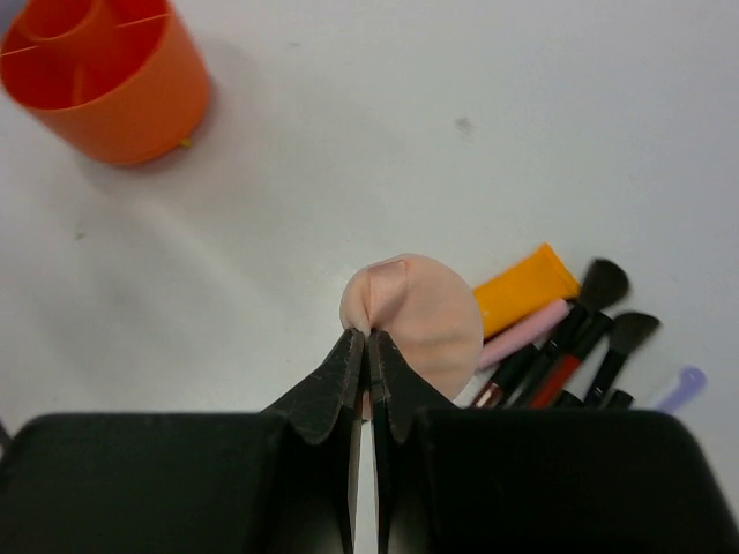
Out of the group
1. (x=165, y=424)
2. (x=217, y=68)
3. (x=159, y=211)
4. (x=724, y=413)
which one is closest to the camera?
(x=165, y=424)

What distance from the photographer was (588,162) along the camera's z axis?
1.188 feet

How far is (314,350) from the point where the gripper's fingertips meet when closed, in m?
0.20

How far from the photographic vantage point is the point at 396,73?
419mm

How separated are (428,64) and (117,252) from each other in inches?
12.86

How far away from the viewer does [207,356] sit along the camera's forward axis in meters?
0.35

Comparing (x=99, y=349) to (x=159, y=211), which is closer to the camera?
(x=99, y=349)

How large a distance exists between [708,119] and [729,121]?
0.049 feet

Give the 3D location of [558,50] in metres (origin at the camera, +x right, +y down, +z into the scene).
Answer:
(0.172, -0.201, 0.403)

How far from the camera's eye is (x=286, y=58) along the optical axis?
1.454 ft

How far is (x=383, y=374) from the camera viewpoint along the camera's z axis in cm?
10.0

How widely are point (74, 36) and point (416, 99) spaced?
0.27m

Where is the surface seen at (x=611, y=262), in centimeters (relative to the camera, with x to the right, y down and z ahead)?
(17.1, -0.9, 31.5)

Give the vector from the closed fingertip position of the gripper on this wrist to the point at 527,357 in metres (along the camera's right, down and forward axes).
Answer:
(0.110, 0.035, 0.159)

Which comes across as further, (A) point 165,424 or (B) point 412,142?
(B) point 412,142

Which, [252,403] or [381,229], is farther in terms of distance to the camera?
[381,229]

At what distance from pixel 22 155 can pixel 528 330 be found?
0.50 metres

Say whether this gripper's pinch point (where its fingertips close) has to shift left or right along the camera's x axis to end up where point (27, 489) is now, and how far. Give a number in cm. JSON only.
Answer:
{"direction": "left", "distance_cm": 2.3}

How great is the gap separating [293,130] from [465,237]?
0.606 feet

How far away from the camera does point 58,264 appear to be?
0.40 m

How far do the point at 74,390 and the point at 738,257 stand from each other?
508 mm

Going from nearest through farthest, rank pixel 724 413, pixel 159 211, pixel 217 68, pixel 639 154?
pixel 724 413, pixel 639 154, pixel 159 211, pixel 217 68

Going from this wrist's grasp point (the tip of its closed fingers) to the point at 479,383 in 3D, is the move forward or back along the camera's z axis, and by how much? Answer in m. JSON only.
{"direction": "forward", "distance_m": 0.168}

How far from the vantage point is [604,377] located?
0.30m

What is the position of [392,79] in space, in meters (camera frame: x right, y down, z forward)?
(0.024, -0.181, 0.418)

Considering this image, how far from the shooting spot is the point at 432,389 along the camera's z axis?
92mm

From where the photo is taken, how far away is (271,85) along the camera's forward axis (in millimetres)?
434
